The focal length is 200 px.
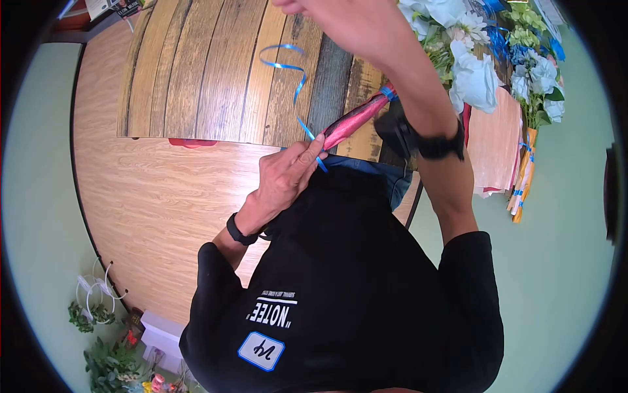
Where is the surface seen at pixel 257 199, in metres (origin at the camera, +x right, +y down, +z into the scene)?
(-0.089, 0.008, 0.319)

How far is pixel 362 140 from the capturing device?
328mm

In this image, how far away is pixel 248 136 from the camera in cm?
31.2

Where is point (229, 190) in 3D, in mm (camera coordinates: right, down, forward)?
(-481, -21, 1105)

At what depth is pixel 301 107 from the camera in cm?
30.5

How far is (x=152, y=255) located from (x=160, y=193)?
2.148ft

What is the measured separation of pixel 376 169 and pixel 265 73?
1.249 ft

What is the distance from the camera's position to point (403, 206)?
121.2 cm

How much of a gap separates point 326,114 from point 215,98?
0.626ft

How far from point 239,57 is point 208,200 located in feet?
3.392

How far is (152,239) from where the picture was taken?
1.186m

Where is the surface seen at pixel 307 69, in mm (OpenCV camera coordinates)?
(-7, -201, 283)

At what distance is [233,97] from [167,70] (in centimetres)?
16.1

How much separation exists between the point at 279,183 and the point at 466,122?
1.290 ft

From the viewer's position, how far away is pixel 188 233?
1215 mm

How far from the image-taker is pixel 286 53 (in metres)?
0.270

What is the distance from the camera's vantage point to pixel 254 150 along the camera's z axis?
1038mm

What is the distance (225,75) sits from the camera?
0.273 meters
